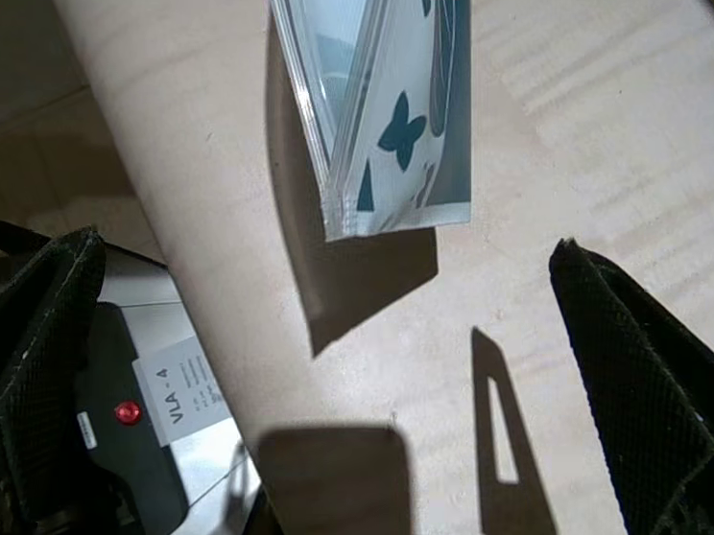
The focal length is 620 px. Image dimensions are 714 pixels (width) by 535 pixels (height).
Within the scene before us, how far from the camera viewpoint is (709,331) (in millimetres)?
203

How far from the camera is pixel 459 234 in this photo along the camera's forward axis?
0.206 m

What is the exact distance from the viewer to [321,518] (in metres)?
0.183

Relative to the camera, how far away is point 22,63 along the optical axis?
110.4 centimetres

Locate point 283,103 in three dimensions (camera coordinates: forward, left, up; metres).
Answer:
(0.215, 0.026, 0.057)

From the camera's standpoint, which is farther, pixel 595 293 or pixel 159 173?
pixel 159 173

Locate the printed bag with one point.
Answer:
[382, 116]

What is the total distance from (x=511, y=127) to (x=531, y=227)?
36 mm

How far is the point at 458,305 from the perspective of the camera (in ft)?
0.655

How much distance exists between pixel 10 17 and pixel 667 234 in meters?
1.296

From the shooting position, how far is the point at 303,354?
0.633 ft

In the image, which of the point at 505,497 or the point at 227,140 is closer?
the point at 505,497

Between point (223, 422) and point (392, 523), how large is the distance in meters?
0.543

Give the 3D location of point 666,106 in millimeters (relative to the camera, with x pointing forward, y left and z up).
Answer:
(225, -104, 55)

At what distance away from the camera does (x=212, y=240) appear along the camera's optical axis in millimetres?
204

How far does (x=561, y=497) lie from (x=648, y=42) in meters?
0.159

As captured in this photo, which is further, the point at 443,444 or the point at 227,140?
the point at 227,140

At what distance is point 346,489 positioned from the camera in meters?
0.183
